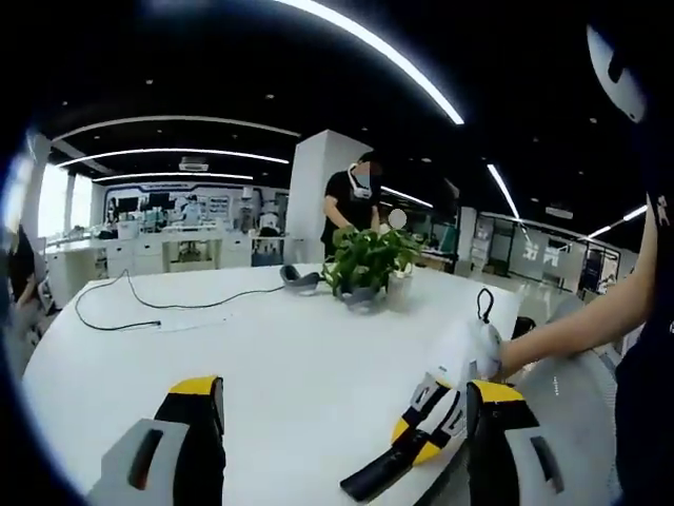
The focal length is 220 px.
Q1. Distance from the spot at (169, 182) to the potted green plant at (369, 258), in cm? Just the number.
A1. 531.7

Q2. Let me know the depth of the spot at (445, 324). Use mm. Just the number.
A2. 686

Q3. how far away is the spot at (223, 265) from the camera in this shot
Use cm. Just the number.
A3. 245.3

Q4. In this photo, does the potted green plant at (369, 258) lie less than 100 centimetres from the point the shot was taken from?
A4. yes

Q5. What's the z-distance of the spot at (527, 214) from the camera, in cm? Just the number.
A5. 435.2

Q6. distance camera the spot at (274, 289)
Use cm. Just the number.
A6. 83.3

